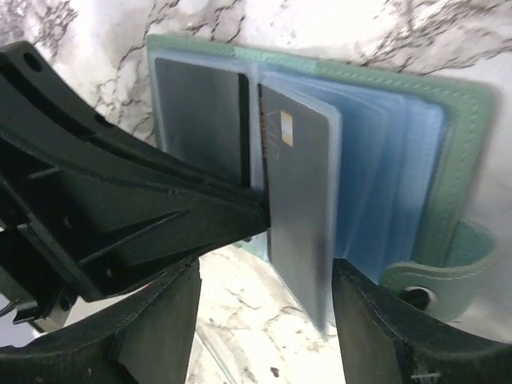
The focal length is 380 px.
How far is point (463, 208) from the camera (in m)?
0.12
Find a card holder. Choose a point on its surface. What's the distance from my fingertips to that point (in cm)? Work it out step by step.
Where the fingertips would meet: at (265, 266), depth ≈ 14.9 cm
Card holder: at (407, 133), depth ≈ 12.3 cm
Ahead = object depth - fingertip depth = 12.3 - 14.9 = -2.6 cm
Right of the fingertips ≈ 4.7 cm
Down from the fingertips ≈ -4.6 cm
Total distance = sqrt(ahead^2 + right^2 + down^2) = sqrt((-2.6)^2 + 4.7^2 + (-4.6)^2) = 7.1 cm
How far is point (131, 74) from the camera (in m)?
0.22
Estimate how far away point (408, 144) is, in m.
0.12
